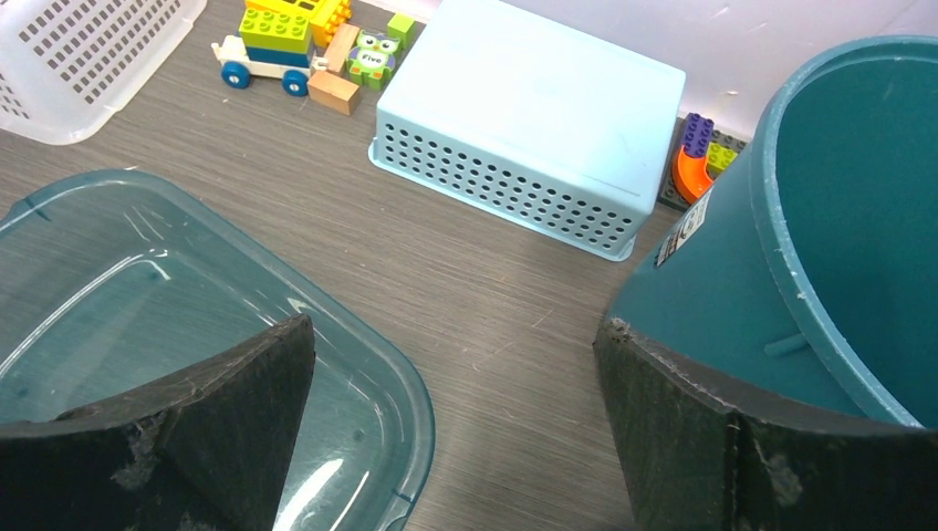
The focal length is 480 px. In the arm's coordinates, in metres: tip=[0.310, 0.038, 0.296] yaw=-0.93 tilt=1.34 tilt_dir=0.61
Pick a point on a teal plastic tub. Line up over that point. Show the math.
Teal plastic tub: pixel (783, 288)
Where the gripper would land: (419, 427)
Offset right in the picture ≈ 0.133 m
Offset up in the picture ≈ 0.027 m
Picture right, in the arm's axes = (cos(yaw), sin(yaw)) = (cos(-0.93), sin(-0.93)) = (0.598, -0.802)
Picture up, in the arm's axes = (-sin(yaw), cos(yaw)) = (0.802, 0.598)
Move = offset right × picture right + offset up × picture up = 0.133 × (0.598, -0.802) + 0.027 × (0.802, 0.598) = (0.101, -0.091) m
New position = tip + move = (0.310, 0.038) + (0.101, -0.091) = (0.411, -0.053) m
Distance to move = √(0.101² + (-0.091)²) = 0.136 m
Lined up before the move (within 0.02 m)? 0.136 ≥ 0.02, so no
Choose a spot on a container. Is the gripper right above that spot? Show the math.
Container: pixel (142, 287)
Where the gripper would land: (419, 427)
Offset right in the picture ≈ -0.246 m
Offset up in the picture ≈ 0.126 m
Picture right, in the arm's axes = (cos(yaw), sin(yaw)) = (cos(-0.93), sin(-0.93)) = (0.598, -0.802)
Picture up, in the arm's axes = (-sin(yaw), cos(yaw)) = (0.802, 0.598)
Move = offset right × picture right + offset up × picture up = -0.246 × (0.598, -0.802) + 0.126 × (0.802, 0.598) = (-0.046, 0.273) m
New position = tip + move = (0.310, 0.038) + (-0.046, 0.273) = (0.264, 0.311) m
Distance to move = √((-0.046)² + 0.273²) = 0.277 m
Lined up (within 0.02 m)? 0.277 ≥ 0.02, so no
